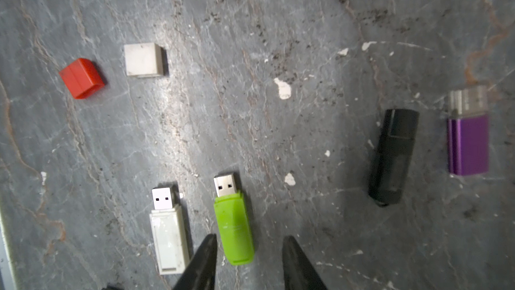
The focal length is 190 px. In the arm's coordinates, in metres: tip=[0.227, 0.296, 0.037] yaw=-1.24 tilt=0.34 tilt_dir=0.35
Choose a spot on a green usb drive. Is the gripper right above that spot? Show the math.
Green usb drive: at (231, 224)
Where the gripper would land: (254, 212)
Offset right in the picture ≈ -0.015 m
Offset up in the picture ≈ -0.002 m
Picture right, in the arm's axes = (cos(yaw), sin(yaw)) = (cos(-1.24), sin(-1.24)) = (0.325, -0.946)
Picture up, in the arm's axes = (-sin(yaw), cos(yaw)) = (0.946, 0.325)
Move = offset right × picture right + offset up × picture up = -0.015 × (0.325, -0.946) + (-0.002) × (0.946, 0.325) = (-0.007, 0.014) m
New position = tip + move = (0.227, 0.296) + (-0.007, 0.014) = (0.220, 0.310) m
Distance to move = √((-0.007)² + 0.014²) = 0.016 m
Lined up (within 0.02 m)? 0.016 < 0.02, so yes
